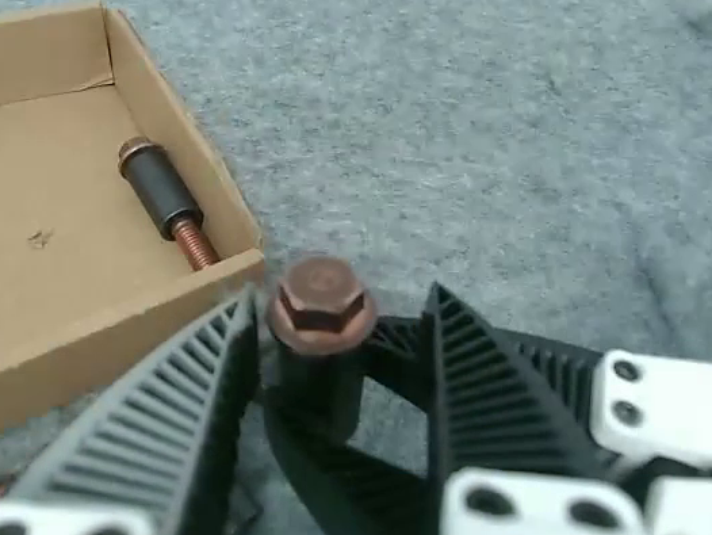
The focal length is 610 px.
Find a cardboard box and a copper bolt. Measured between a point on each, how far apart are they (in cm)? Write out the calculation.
Cardboard box: at (38, 279), depth ≈ 21.6 cm
Copper bolt: at (321, 308), depth ≈ 10.6 cm
Offset in the image plane ≈ 10.1 cm
Depth offset = 21.6 - 10.6 = 11.0 cm
Distance = √(offset in the image plane² + depth offset²) = √(10.1² + 11.0²) = 14.9 cm
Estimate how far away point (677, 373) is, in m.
0.131
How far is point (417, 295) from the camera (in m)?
0.234
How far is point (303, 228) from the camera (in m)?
0.248
